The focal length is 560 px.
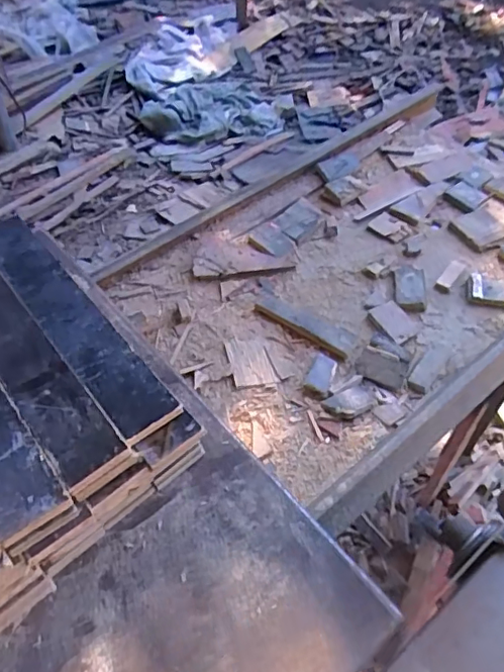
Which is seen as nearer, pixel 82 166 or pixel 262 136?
pixel 82 166

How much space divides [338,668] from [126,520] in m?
0.24

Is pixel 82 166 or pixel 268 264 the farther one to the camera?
pixel 82 166

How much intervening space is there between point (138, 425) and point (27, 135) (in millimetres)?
1928

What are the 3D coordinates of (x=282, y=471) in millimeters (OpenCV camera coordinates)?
(35, 158, 665)

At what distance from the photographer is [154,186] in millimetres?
1994

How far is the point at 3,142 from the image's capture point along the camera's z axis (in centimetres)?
192.0

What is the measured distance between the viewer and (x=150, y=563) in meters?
0.56

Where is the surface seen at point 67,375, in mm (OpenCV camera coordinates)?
(-184, 39, 555)

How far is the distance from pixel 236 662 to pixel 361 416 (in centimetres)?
31.8

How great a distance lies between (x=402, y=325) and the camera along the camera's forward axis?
0.83 metres

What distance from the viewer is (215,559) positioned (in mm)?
557

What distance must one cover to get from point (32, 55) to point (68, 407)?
2373 millimetres

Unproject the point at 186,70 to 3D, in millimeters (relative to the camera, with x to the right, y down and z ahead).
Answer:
(-300, -1214, 2542)

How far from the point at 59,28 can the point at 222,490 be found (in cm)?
237.3

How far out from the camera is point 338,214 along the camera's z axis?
981 mm

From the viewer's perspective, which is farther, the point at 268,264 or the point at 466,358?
the point at 268,264

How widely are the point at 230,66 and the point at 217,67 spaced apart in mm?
64

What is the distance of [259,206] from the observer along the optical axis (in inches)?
38.48

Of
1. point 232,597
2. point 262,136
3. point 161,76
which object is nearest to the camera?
point 232,597

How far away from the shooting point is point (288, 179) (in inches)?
40.23

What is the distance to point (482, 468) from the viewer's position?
1.14m

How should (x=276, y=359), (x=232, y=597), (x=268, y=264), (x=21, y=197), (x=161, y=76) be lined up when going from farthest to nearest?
(x=161, y=76) > (x=21, y=197) > (x=268, y=264) > (x=276, y=359) > (x=232, y=597)
